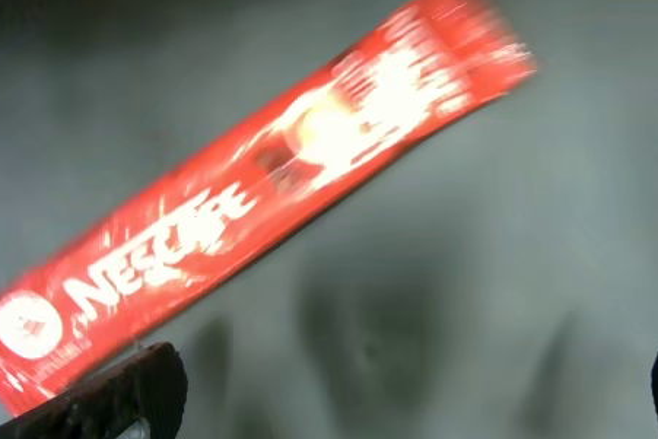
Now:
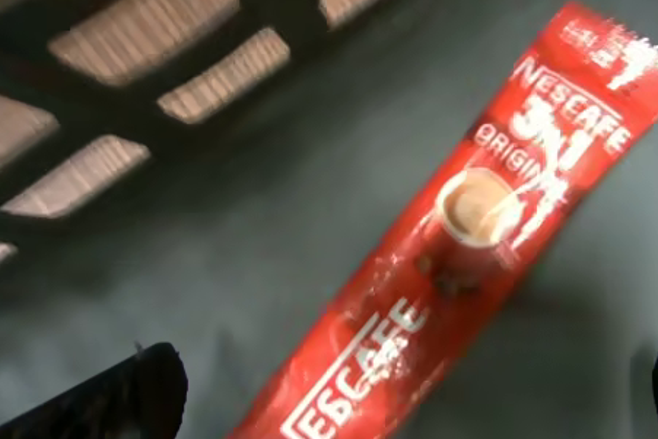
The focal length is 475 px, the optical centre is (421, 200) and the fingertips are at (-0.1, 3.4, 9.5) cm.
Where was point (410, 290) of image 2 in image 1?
[245, 179]
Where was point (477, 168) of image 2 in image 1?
[329, 95]
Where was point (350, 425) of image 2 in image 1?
[158, 283]
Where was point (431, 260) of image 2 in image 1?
[271, 158]
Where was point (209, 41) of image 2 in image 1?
out of view
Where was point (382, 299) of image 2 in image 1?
[217, 181]
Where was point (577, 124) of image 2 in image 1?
[427, 80]
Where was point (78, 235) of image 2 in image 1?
out of view
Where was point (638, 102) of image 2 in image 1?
[482, 79]
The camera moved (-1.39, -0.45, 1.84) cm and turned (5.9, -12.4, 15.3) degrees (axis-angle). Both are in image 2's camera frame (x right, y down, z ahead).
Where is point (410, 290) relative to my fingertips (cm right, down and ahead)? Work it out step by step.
Same point in image 1: (245, 179)
Lens distortion: small
Without the rotation = (245, 179) rotated by (-5.9, 12.4, -15.3) degrees = (360, 259)
Parallax in x = 360 − 410 = -50 px
Pixels from centre = 360 − 421 = -61 px
Depth = (focal length × move right − pixels from centre × move ahead) ÷ parallax = (475 × (-1.39) − (-61) × 1.84) ÷ (-50) = (-660.25 − (-112.24)) ÷ (-50) = -548.01 ÷ (-50) = 11.0 cm
Right of the camera = (x − centre x) × depth ÷ focal length = (410 − 421) × 11.0 ÷ 475 = -0.3 cm
Down from the camera = (y − centre y) × depth ÷ focal length = (290 − 200) × 11.0 ÷ 475 = 2.1 cm
Offset = (right, down, depth) − fingertips = (-0.3, 2.1, 11.0) − (-0.1, 3.4, 9.5) = (-0.2, -1.3, 1.5) cm
Would closing now pinch that exact spot? no
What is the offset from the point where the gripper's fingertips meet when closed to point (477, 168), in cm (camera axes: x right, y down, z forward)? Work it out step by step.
Same point in image 1: (329, 95)
Lens distortion: small
Without the rotation = (329, 95) rotated by (-5.9, 12.4, -15.3) degrees = (415, 160)
Parallax in x = 415 − 477 = -62 px
Pixels from centre = 415 − 421 = -6 px
Depth = (focal length × move right − pixels from centre × move ahead) ÷ parallax = (475 × (-1.39) − (-6) × 1.84) ÷ (-62) = (-660.25 − (-11.04)) ÷ (-62) = -649.21 ÷ (-62) = 10.5 cm
Right of the camera = (x − centre x) × depth ÷ focal length = (477 − 421) × 10.5 ÷ 475 = 1.2 cm
Down from the camera = (y − centre y) × depth ÷ focal length = (168 − 200) × 10.5 ÷ 475 = -0.7 cm
Offset = (right, down, depth) − fingertips = (1.2, -0.7, 10.5) − (-0.1, 3.4, 9.5) = (1.3, -4.1, 1.0) cm
Would closing now pinch that exact spot? no
